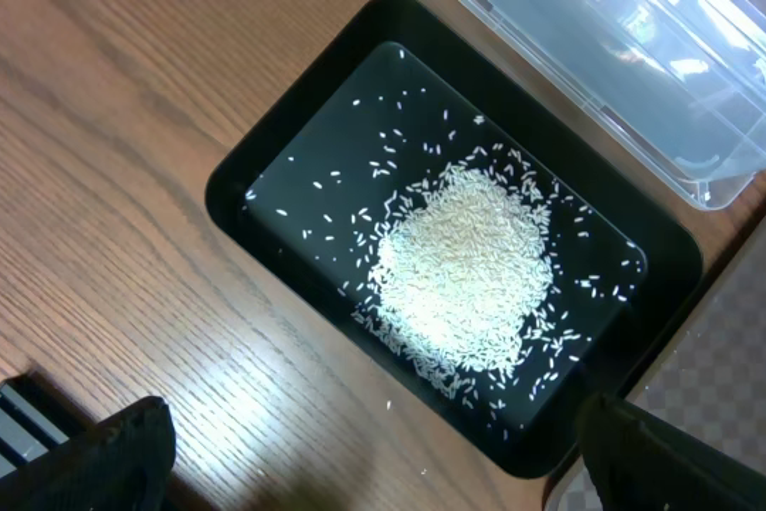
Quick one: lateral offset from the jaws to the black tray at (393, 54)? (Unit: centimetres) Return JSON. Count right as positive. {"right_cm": 1.4}
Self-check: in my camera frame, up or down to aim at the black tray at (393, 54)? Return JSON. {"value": "up"}
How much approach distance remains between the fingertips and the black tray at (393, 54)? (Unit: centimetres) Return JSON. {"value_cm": 28.0}
